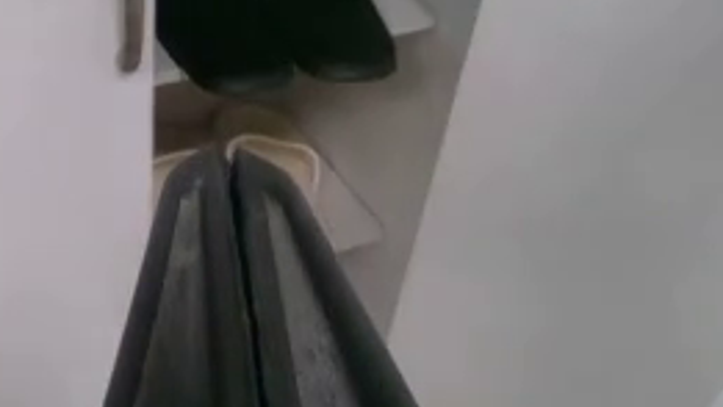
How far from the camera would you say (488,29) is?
2.027 ft

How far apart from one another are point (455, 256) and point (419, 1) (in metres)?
0.20

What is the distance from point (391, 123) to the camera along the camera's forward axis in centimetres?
73.2

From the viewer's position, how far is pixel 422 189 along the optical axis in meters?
0.71

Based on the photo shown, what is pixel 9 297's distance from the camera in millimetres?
530

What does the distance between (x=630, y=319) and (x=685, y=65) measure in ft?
0.73

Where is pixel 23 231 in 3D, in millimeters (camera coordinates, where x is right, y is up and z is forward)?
(-199, -16, 509)

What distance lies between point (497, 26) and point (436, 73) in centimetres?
6.3

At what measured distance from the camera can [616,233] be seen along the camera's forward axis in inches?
28.01

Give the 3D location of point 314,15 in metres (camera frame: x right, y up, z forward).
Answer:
(-0.032, 0.121, 0.591)

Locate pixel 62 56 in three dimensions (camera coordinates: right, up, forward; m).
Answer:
(-0.154, 0.077, 0.452)

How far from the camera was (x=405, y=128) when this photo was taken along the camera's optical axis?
0.72m

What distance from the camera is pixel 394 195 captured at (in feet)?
2.46

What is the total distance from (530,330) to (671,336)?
102 mm

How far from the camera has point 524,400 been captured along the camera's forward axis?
0.83 m

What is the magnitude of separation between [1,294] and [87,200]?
82 mm

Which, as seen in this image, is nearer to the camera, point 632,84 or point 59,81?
point 59,81

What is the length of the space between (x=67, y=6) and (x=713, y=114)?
16.71 inches

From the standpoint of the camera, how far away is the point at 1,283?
1.705ft
